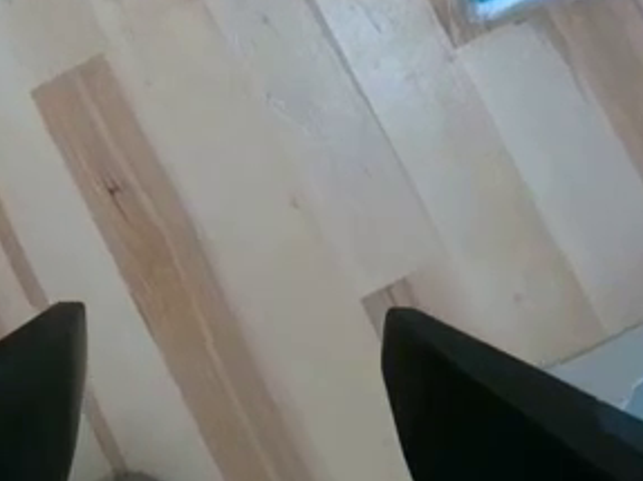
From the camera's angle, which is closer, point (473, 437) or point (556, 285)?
point (473, 437)

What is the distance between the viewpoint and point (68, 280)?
31.4 cm

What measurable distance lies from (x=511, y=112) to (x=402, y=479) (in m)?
0.167

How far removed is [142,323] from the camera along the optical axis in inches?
12.53

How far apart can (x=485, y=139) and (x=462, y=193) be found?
2.5 centimetres

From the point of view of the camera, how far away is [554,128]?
0.341 m

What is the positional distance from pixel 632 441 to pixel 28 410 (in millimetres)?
58

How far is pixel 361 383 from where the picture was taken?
0.331 metres

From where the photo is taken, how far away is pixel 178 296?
320mm

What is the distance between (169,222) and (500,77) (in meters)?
0.159

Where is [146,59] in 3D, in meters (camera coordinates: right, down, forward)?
(-0.079, -0.082, 0.317)

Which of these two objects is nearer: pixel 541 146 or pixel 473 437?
pixel 473 437

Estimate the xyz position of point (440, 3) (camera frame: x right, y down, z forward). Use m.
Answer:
(0.051, -0.105, 0.334)

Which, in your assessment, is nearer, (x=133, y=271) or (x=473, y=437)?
(x=473, y=437)

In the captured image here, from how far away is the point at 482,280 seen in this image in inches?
13.28

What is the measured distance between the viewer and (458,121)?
1.101ft

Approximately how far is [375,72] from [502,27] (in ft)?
0.192

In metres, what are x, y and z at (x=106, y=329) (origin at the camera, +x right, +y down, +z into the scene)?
(-0.097, 0.041, 0.316)

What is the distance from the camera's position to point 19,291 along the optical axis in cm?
31.1

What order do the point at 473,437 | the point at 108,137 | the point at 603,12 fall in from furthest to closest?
1. the point at 603,12
2. the point at 108,137
3. the point at 473,437

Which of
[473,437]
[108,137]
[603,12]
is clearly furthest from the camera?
[603,12]

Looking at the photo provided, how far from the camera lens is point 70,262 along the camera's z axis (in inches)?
12.35

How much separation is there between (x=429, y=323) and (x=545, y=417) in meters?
0.028
